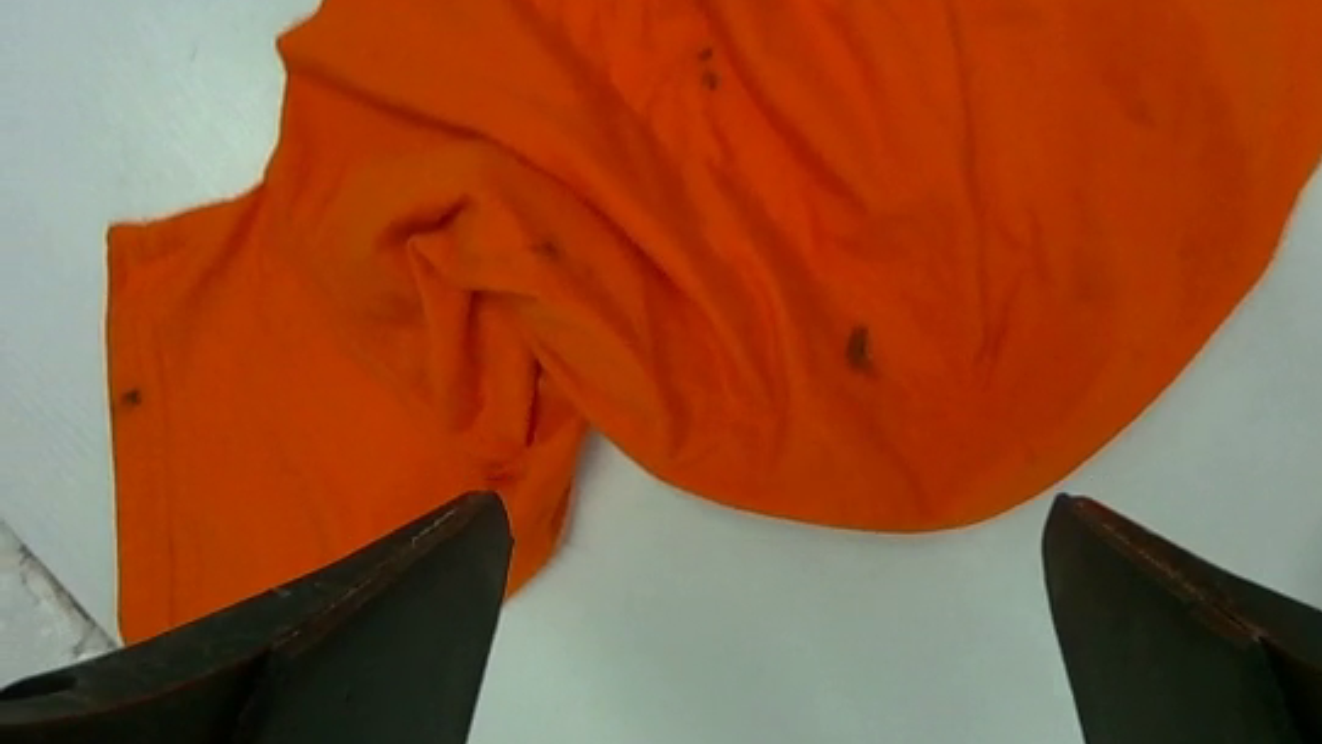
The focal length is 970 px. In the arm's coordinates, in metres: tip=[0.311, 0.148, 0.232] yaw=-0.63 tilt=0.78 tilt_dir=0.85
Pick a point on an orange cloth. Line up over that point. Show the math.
Orange cloth: at (825, 150)
Going straight down, the gripper lands at: (734, 394)
Offset right in the image ≈ 0.034 m
Offset up in the image ≈ 0.086 m
Image right, in the arm's axes = (cos(yaw), sin(yaw)) = (cos(-0.63), sin(-0.63)) = (0.808, -0.589)
Image up, in the arm's axes = (-sin(yaw), cos(yaw)) = (0.589, 0.808)
Move = offset right × image right + offset up × image up = 0.034 × (0.808, -0.589) + 0.086 × (0.589, 0.808) = (0.078, 0.049) m
Target = tip + move = (0.311, 0.148) + (0.078, 0.049) = (0.389, 0.197) m
Length of the move = √(0.078² + 0.049²) = 0.092 m
Lined up already (within 0.02 m)? 0.092 ≥ 0.02, so no
